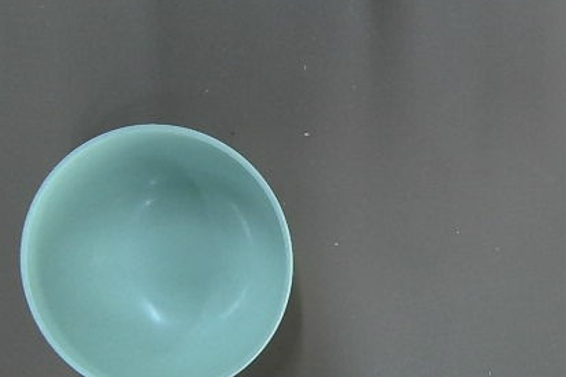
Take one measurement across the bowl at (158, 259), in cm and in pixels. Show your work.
True span ≈ 13.3 cm
Edges: (21, 261), (292, 261)
Span in the image = 292 - 21 = 271 px
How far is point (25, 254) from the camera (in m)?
0.311
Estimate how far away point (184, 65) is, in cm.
35.9
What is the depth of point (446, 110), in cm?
35.7
